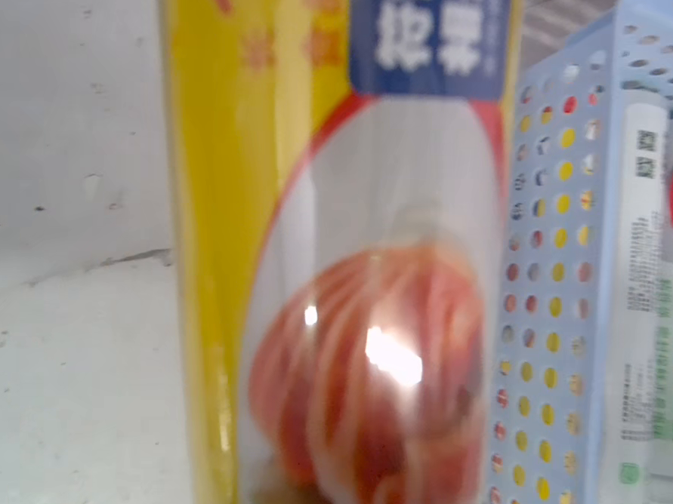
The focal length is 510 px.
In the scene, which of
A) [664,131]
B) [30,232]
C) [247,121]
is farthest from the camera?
[664,131]

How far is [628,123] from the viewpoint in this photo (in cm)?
26.4

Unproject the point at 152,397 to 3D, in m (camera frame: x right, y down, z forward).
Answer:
(-0.075, 0.055, 0.211)

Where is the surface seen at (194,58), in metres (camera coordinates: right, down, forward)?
(-0.014, -0.018, 0.051)

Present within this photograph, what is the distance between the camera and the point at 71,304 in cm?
20.1

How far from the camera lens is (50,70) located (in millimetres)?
200

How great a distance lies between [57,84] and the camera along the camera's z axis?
201mm

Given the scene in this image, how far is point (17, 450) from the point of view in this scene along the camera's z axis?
7.60 inches

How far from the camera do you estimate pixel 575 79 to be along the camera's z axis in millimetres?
235

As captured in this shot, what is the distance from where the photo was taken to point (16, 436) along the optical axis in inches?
7.59

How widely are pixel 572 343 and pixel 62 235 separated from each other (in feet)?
0.70

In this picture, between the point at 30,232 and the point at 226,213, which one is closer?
the point at 226,213

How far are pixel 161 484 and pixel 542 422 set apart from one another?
16.6 centimetres

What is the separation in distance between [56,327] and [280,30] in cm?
18.8

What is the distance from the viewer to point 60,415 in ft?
0.65

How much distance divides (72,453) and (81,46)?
150 mm

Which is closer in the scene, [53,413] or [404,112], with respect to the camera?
[404,112]

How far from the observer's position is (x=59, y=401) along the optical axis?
198 mm

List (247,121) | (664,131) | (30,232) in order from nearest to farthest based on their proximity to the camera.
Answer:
(247,121) < (30,232) < (664,131)

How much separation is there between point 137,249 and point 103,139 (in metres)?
0.04

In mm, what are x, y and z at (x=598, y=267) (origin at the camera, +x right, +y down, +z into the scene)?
(109, 6, 208)

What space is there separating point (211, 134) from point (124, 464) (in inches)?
7.60

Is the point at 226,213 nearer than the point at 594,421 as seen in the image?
Yes
